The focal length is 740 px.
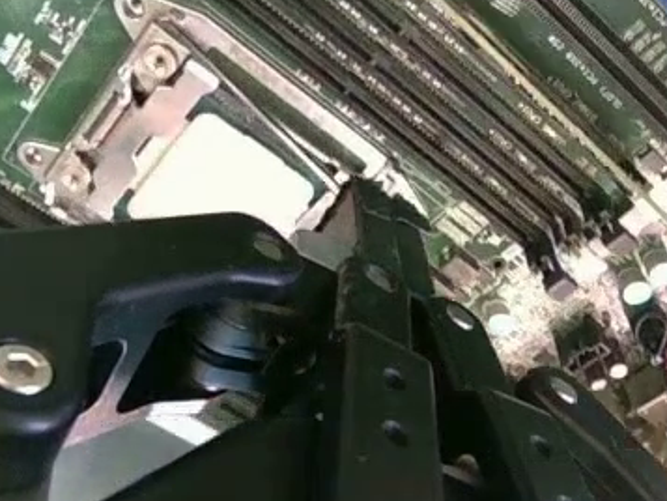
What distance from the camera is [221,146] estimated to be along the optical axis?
197mm

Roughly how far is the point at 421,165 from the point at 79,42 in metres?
0.096

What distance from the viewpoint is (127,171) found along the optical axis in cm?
20.4

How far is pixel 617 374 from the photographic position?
0.769 feet

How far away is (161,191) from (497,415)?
137mm

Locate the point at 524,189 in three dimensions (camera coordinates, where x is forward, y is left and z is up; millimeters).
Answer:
(206, -53, 17)

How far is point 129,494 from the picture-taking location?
68mm

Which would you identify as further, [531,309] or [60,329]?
[531,309]

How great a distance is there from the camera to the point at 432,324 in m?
0.119

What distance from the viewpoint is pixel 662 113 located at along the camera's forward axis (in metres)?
0.183

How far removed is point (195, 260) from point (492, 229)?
0.443 ft

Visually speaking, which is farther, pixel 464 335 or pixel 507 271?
pixel 507 271

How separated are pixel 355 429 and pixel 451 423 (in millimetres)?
29

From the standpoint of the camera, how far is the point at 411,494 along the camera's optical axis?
0.242 feet

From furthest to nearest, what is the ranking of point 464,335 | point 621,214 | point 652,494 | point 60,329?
point 621,214, point 464,335, point 652,494, point 60,329

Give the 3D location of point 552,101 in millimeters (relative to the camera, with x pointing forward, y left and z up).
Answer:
(192, -56, 38)

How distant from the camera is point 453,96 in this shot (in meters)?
0.193

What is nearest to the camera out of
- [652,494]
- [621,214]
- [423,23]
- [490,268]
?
[652,494]

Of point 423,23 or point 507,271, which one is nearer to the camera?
point 423,23

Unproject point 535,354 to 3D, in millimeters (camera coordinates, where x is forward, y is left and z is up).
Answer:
(246, -67, -34)

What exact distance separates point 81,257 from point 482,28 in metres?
0.128

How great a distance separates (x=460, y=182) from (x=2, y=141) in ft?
0.424

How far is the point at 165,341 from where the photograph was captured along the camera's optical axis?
4.16 inches
